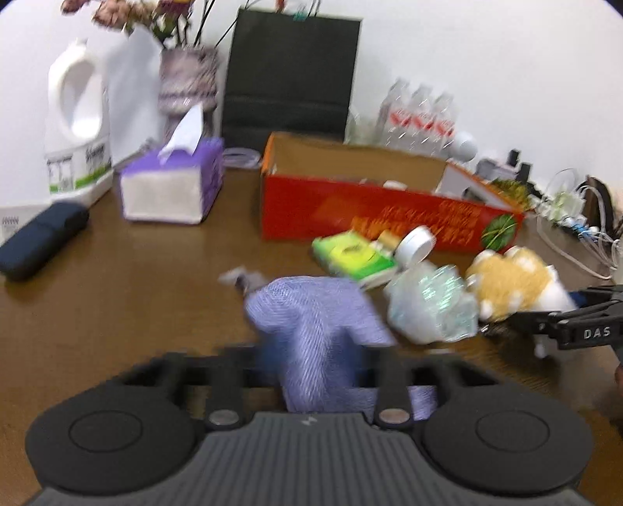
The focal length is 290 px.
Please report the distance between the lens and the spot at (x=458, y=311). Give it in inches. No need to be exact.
7
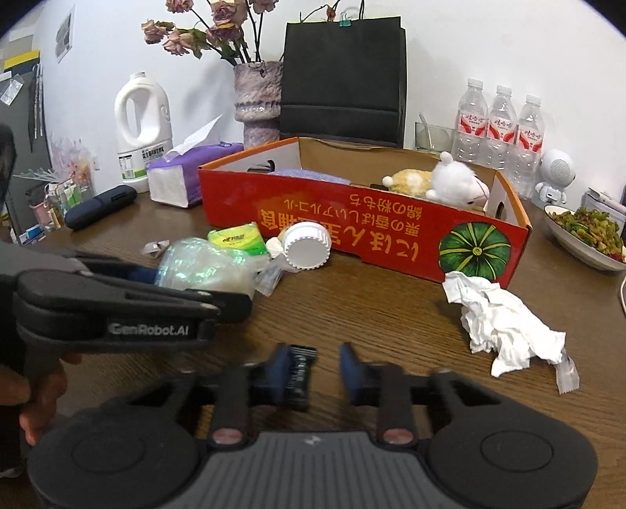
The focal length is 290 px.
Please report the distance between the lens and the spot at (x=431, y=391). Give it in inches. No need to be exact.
3
